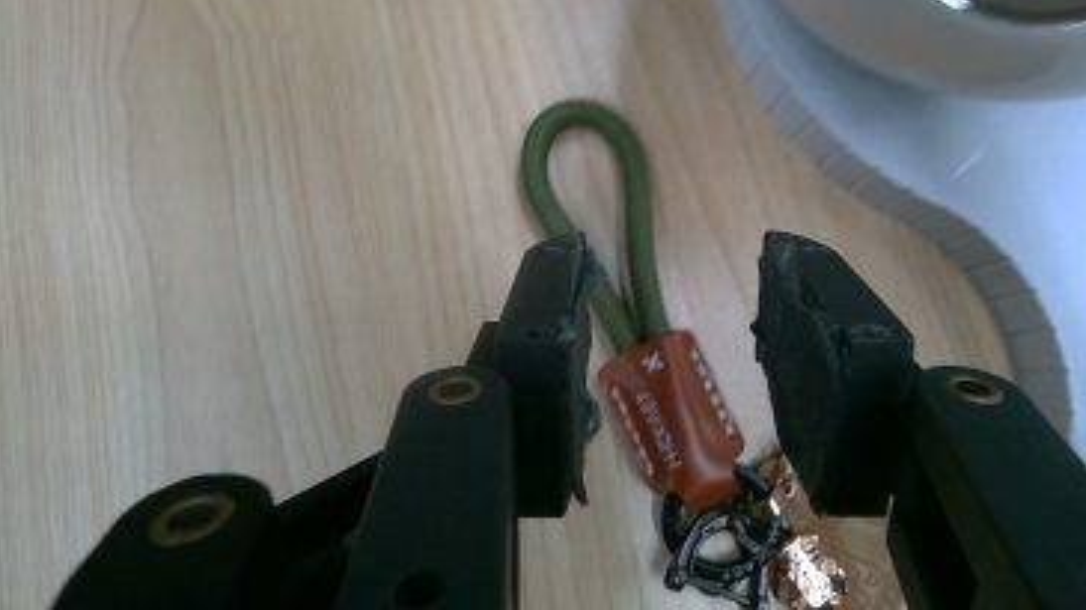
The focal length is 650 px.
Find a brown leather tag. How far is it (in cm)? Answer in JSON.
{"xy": [662, 394], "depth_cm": 14.6}
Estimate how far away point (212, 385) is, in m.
0.145
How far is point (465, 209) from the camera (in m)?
0.161
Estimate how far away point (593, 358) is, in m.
0.157
